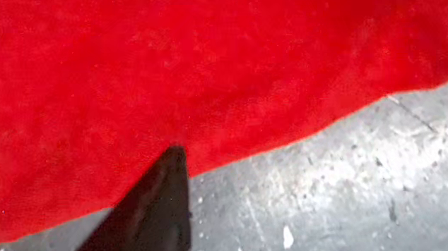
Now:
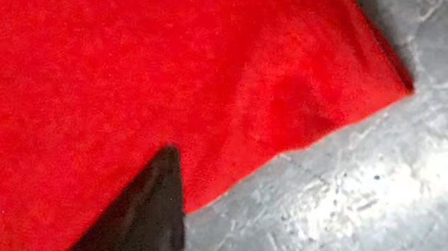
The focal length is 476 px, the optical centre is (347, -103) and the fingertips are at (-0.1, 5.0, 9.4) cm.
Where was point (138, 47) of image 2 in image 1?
out of view
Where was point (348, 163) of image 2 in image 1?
out of view
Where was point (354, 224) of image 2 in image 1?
out of view
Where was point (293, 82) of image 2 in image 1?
[426, 21]
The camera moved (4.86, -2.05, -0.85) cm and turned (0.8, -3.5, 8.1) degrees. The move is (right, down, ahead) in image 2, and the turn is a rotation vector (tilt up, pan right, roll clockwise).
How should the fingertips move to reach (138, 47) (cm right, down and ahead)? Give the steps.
In image 1: out of view, so can't triangulate
Depth ≈ 14.8 cm
Right of the camera ≈ -6.5 cm
Down from the camera ≈ 4.4 cm
From the fingertips = (right, down, depth) − fingertips = (-6.5, 4.4, 14.8) − (-0.1, 5.0, 9.4) = (-6.4, -0.6, 5.4) cm
Between the fingers? no
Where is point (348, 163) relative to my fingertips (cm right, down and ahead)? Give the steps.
In image 1: out of view, so can't triangulate
Depth ≈ 14.1 cm
Right of the camera ≈ 0.0 cm
Down from the camera ≈ 7.4 cm
From the fingertips = (right, down, depth) − fingertips = (0.0, 7.4, 14.1) − (-0.1, 5.0, 9.4) = (0.1, 2.4, 4.7) cm
Between the fingers? no
